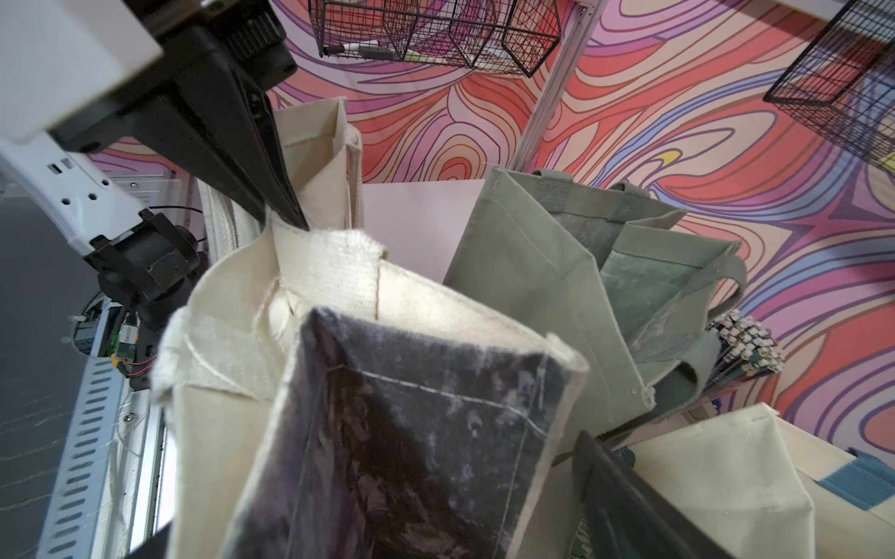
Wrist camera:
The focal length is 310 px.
1. Before grasping the grey-green bag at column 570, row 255, does the gripper need to go left?
no
2. Say the depth of the grey-green bag. Measure in cm. Digits only.
23.8
